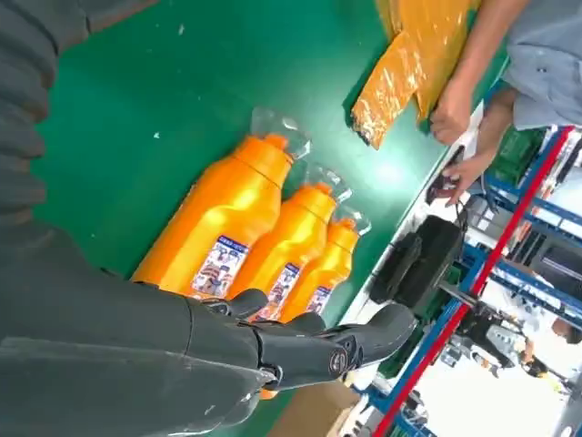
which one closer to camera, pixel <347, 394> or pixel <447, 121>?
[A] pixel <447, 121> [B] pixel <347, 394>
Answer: A
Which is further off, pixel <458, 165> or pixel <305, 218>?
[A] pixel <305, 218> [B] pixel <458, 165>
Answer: B
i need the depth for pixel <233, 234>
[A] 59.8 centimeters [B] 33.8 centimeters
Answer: B
